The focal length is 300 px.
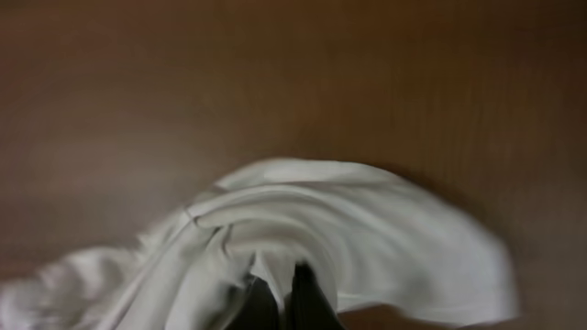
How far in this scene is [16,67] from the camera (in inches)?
10.33

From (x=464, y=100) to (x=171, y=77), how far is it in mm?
200

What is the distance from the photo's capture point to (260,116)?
20.2 centimetres

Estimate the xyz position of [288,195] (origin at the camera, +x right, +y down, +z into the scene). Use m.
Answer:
(-0.001, 0.019, 0.182)

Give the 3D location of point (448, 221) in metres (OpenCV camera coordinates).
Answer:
(0.085, 0.031, 0.159)

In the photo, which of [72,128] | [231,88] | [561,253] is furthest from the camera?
[72,128]

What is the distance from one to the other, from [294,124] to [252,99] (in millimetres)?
36

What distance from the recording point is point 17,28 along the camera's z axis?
269mm

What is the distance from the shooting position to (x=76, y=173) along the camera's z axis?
23.1cm

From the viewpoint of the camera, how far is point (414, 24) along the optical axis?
0.187 m

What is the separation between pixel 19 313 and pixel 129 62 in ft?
0.684

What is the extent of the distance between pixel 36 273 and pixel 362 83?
0.278 m

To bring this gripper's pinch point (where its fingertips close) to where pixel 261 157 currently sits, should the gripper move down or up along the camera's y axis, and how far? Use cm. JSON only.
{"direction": "up", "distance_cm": 3.9}

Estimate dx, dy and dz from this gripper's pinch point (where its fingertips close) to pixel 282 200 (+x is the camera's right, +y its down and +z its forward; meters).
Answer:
(-0.004, -0.013, 0.086)

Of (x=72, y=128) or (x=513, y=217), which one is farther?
(x=72, y=128)

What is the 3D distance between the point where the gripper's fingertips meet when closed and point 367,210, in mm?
85

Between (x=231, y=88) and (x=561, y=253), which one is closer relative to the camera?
(x=561, y=253)

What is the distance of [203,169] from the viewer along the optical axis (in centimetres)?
20.6

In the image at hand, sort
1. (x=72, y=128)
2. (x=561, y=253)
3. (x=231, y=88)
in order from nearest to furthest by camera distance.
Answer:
(x=561, y=253)
(x=231, y=88)
(x=72, y=128)

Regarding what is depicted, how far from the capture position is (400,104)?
0.182 meters

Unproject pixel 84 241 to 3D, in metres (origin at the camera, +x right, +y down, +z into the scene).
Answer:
(-0.153, 0.058, 0.219)

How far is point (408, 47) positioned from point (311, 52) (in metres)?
0.062

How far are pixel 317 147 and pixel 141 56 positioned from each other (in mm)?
159

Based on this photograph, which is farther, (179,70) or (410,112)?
(179,70)

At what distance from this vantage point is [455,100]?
6.90 inches

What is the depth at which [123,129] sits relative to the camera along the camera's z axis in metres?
0.226

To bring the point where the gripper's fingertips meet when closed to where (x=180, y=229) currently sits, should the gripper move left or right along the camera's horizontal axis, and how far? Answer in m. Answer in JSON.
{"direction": "left", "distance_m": 0.074}
